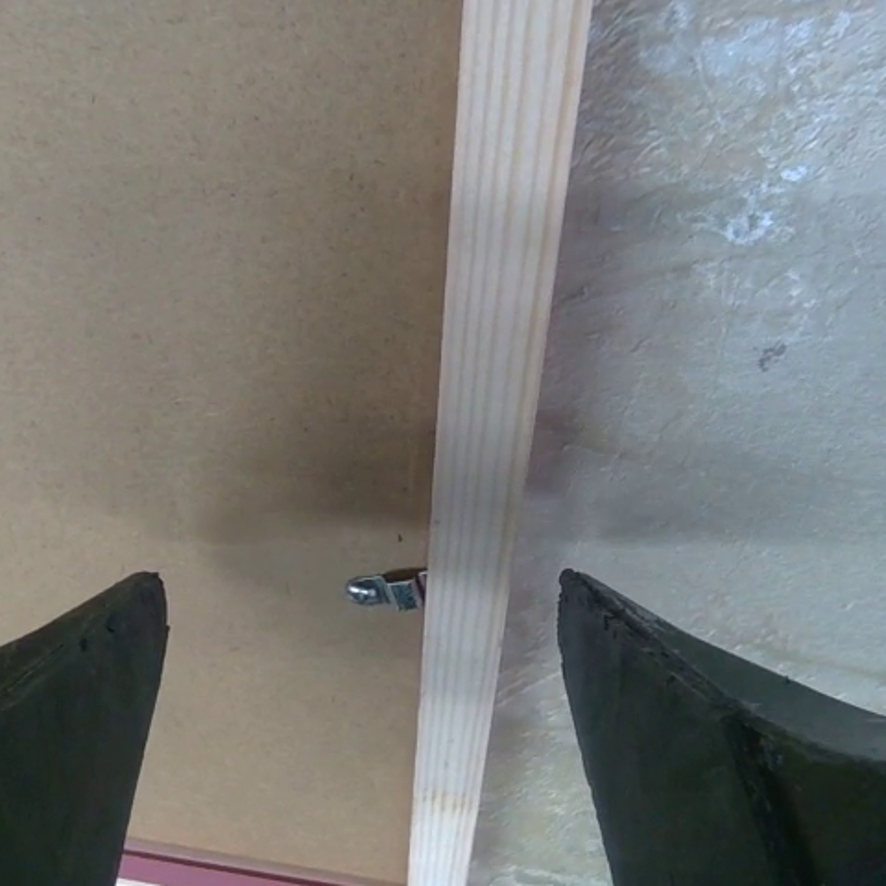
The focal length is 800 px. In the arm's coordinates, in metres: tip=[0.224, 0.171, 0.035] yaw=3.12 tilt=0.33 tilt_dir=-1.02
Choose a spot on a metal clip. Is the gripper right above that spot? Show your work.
Metal clip: pixel (397, 589)
Spot straight below the gripper: (377, 539)
Error right in the picture ≈ 0.004 m
Error up in the picture ≈ -0.012 m
Picture right, in the arm's axes = (cos(yaw), sin(yaw)) = (cos(3.12), sin(3.12)) = (-1.000, 0.022)
Picture up, in the arm's axes = (-sin(yaw), cos(yaw)) = (-0.022, -1.000)
Move = error right * picture right + error up * picture up = 0.004 * (-1.000, 0.022) + (-0.012) * (-0.022, -1.000) = (-0.004, 0.012) m
Target = tip + move = (0.224, 0.171) + (-0.004, 0.012) = (0.220, 0.183) m
Length of the move = sqrt((-0.004)^2 + 0.012^2) = 0.013 m
Lined up (within 0.02 m)? 0.013 < 0.02, so yes
